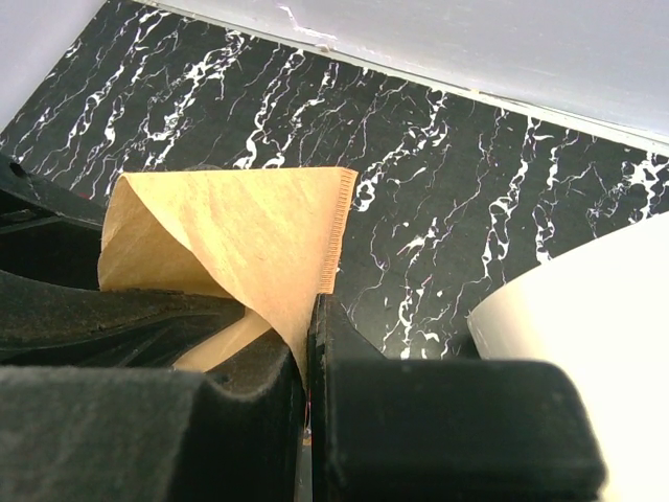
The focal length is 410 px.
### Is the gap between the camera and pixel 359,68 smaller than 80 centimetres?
yes

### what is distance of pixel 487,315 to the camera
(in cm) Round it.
The z-distance from the camera to pixel 487,315 is 28 centimetres.

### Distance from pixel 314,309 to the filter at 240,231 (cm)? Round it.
A straight line from the filter at 240,231 to pixel 314,309 would be 3 centimetres long.

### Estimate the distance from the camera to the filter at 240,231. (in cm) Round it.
The range from the camera to the filter at 240,231 is 11 centimetres.

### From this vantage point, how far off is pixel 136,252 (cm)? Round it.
Seen from the camera, pixel 136,252 lies at a depth of 11 centimetres.

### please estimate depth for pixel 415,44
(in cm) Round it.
The scene depth at pixel 415,44 is 53 centimetres.

